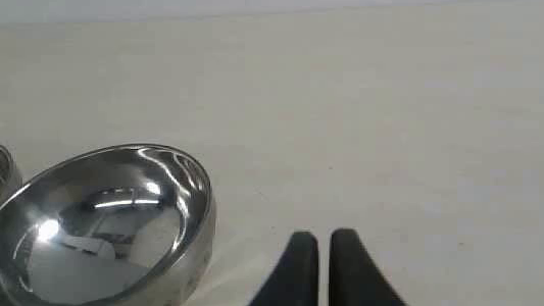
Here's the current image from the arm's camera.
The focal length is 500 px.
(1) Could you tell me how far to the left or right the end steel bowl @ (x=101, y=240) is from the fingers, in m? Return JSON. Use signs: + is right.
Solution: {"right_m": -0.151}
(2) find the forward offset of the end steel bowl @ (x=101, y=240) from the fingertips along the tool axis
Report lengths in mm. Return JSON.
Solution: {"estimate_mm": 202}
